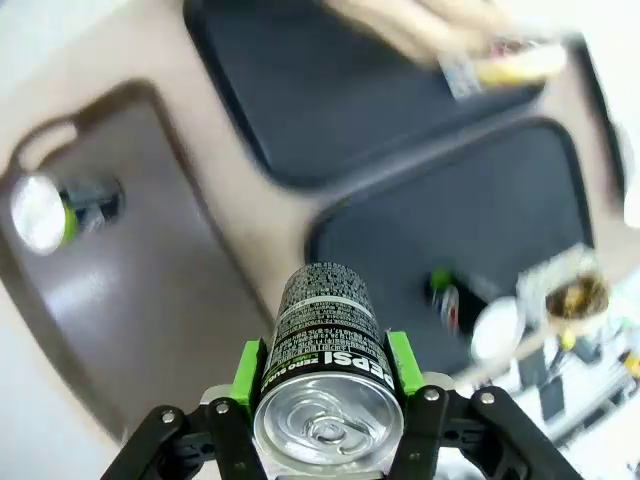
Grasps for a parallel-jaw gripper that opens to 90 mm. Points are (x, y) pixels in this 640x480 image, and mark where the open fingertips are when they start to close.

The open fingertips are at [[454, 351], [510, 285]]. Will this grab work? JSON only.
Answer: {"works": true}

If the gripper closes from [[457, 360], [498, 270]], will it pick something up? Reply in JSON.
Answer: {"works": true}

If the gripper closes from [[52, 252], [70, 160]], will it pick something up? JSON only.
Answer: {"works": true}

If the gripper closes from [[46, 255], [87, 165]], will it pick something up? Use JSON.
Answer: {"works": true}

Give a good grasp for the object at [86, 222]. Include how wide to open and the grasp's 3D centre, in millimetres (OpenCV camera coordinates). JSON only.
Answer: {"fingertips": [[50, 161], [69, 253]], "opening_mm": 75, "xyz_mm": [-204, -29, 231]}

